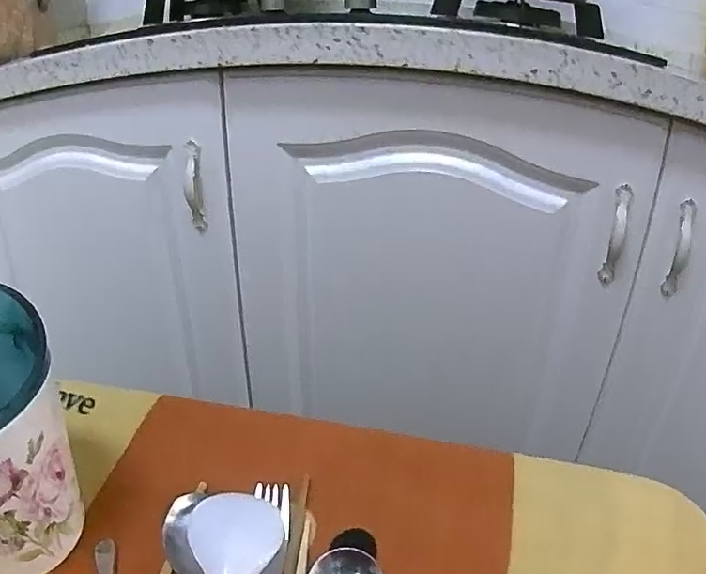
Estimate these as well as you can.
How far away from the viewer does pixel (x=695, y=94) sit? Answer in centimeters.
About 44.8 cm
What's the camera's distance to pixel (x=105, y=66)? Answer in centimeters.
About 56.6 cm
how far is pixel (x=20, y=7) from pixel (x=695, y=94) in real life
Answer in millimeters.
About 1087 mm
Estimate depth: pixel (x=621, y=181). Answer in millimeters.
About 527 mm
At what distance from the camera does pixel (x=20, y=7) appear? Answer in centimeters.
About 89.4 cm
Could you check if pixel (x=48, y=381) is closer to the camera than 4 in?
No
